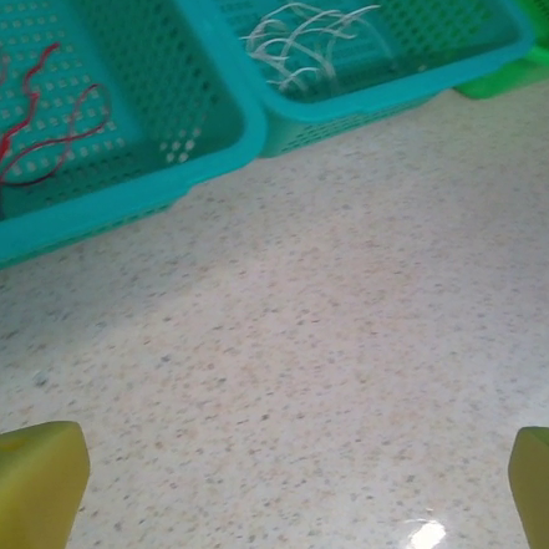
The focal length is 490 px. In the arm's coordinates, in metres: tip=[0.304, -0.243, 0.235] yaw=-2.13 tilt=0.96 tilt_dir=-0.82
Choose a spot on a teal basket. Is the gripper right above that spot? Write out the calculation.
Teal basket: pixel (187, 123)
Where the gripper would land: (171, 480)
Error right in the image ≈ -0.020 m, after correcting for the viewing angle (in raw pixels, the point is right of the landing spot)
Error up in the image ≈ 0.211 m
Image right, in the arm's axes = (cos(yaw), sin(yaw)) = (cos(-2.13), sin(-2.13)) = (-0.531, -0.848)
Image up, in the arm's axes = (-sin(yaw), cos(yaw)) = (0.848, -0.531)
Move = error right · image right + error up · image up = -0.020 · (-0.531, -0.848) + 0.211 · (0.848, -0.531) = (0.190, -0.095) m
Goal = tip + move = (0.304, -0.243) + (0.190, -0.095) = (0.494, -0.338) m
Distance to move = √(0.190² + (-0.095)²) = 0.212 m
Lined up (within 0.02 m)? 0.212 ≥ 0.02, so no
